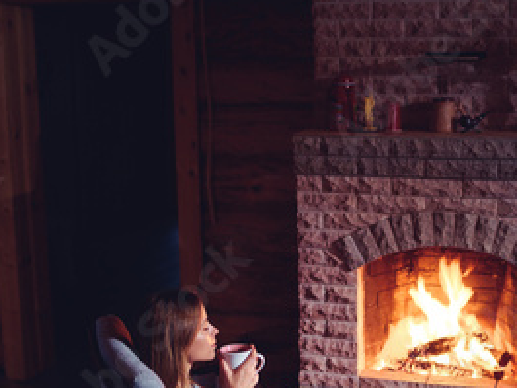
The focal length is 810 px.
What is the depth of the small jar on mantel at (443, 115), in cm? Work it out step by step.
Edges: (445, 97), (444, 133)
True span ≈ 15.6 cm
Span in pixels = √((445 − 444)² + (133 − 97)²) = 36 px
Depth = focal length × true span / span in pixels = 810 × 15.6 / 36 = 351.0 cm
